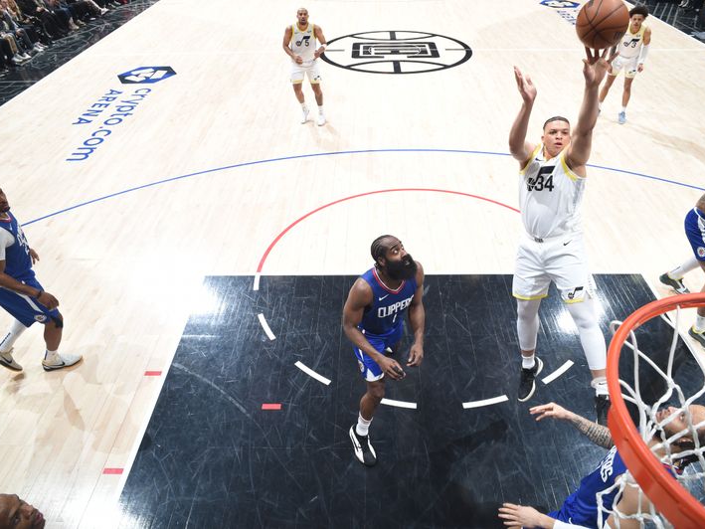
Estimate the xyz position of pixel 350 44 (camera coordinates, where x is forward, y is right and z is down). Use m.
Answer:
(12.18, -0.04, -5.20)

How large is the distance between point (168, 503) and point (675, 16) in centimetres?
1667

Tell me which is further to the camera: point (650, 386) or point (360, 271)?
point (360, 271)

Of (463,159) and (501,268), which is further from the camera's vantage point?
(463,159)

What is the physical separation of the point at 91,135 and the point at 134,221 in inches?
120

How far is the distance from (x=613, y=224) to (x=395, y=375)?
13.9 ft

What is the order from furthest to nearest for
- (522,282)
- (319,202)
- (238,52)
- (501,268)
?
(238,52) > (319,202) > (501,268) > (522,282)

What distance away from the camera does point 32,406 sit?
14.1 ft

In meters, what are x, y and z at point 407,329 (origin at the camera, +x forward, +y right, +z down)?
(4.79, 0.51, 0.61)

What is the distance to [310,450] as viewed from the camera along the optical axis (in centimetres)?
381

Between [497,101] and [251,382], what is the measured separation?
23.8ft

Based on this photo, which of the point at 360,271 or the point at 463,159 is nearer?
the point at 360,271

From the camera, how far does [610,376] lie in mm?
2094

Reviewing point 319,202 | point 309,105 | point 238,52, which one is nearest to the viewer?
point 319,202

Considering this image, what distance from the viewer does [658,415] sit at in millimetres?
2498

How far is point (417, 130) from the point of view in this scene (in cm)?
833

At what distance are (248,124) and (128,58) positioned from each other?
5044 mm

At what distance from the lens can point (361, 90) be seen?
9811mm

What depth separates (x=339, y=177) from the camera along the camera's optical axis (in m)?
7.17

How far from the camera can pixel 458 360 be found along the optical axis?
175 inches

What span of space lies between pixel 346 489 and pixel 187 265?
10.5ft

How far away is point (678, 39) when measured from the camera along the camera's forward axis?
12127 millimetres

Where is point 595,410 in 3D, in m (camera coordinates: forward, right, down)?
(3.94, 1.88, 1.13)
